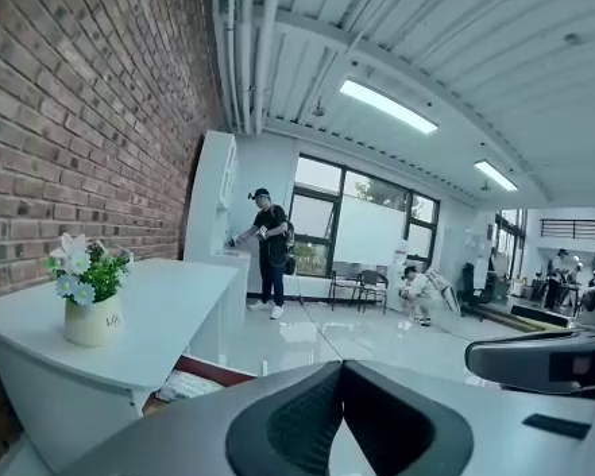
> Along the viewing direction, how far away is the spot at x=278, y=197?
3.29 m
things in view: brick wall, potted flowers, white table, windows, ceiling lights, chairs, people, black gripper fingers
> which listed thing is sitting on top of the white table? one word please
flowers
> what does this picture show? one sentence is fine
a wide-angle view from a gripper in a bright room with a brick wall on the left, a pot of flowers on a white table, and several people working in the background.
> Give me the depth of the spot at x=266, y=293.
2.73 m
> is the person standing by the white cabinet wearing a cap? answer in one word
yes
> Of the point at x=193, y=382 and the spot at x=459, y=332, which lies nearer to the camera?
the point at x=193, y=382
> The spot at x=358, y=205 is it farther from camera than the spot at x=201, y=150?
yes
